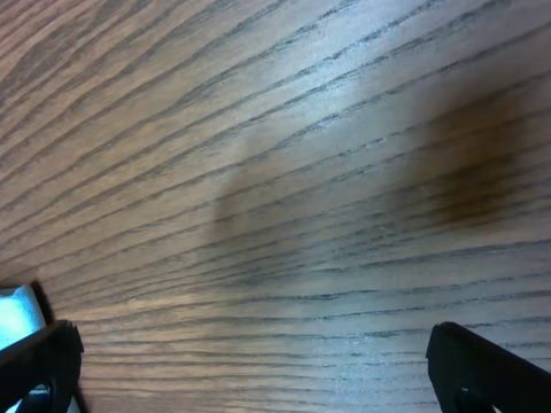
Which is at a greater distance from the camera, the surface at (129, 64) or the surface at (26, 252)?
I think the surface at (26, 252).
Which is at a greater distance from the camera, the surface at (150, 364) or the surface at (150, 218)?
I think the surface at (150, 364).
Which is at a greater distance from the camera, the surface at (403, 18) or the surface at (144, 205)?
I think the surface at (144, 205).
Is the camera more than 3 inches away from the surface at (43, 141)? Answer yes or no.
Yes.
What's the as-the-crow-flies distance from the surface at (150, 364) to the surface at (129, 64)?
It's about 5.6 inches.
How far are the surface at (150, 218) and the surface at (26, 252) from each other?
I get 3.3 inches.
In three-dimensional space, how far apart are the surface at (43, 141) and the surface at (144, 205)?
About 2.3 inches, straight-line.
